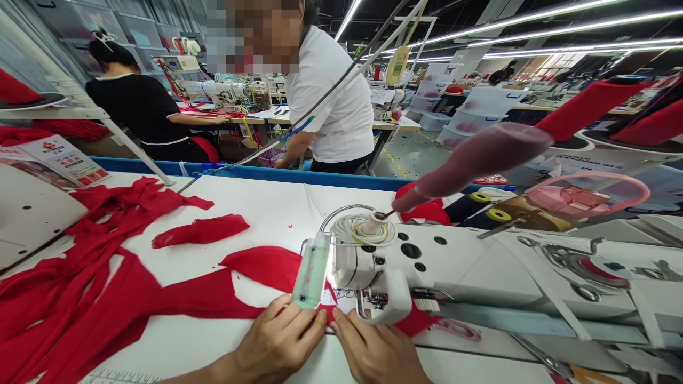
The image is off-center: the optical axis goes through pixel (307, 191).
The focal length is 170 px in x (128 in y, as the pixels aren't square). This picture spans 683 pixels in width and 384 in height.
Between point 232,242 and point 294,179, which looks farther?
point 294,179

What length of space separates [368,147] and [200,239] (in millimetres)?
710

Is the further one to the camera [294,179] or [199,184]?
[294,179]

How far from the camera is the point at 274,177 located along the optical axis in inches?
27.06

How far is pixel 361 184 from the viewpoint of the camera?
654 mm

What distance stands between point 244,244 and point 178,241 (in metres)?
0.126

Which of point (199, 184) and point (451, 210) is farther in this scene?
point (199, 184)

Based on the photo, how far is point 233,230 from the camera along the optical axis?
14.49 inches

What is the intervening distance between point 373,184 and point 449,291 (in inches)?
21.57

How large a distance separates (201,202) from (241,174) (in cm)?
24.3

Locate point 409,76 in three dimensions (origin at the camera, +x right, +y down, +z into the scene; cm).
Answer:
(73.2, -109.0, 120.4)

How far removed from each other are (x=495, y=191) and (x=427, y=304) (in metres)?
0.640

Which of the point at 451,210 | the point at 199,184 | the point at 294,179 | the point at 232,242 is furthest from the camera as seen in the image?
the point at 294,179

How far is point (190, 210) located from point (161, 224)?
0.228 ft

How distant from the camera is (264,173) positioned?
2.227 ft

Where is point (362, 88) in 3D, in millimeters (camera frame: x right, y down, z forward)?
(178, -435, 538)

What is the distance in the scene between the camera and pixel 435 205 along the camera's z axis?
40.4cm

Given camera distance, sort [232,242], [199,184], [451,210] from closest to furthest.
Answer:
[232,242] < [451,210] < [199,184]

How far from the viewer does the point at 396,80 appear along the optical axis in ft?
4.008

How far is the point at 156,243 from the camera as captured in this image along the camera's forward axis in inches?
12.71

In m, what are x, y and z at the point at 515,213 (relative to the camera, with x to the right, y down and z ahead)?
(0.535, 0.075, 0.431)

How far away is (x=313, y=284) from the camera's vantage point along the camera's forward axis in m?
0.157

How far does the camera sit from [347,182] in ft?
2.148
